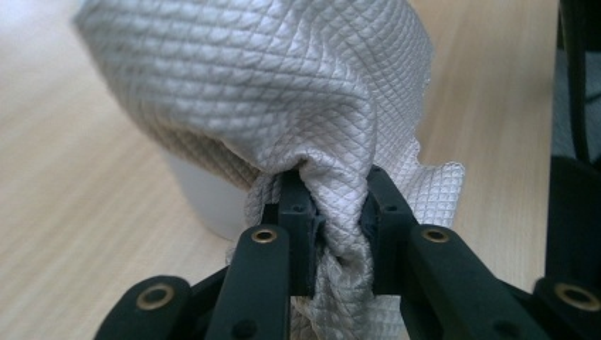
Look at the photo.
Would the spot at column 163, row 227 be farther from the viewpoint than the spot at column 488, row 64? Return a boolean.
False

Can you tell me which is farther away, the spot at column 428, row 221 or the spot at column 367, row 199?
The spot at column 428, row 221

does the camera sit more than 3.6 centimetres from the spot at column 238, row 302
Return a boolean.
True

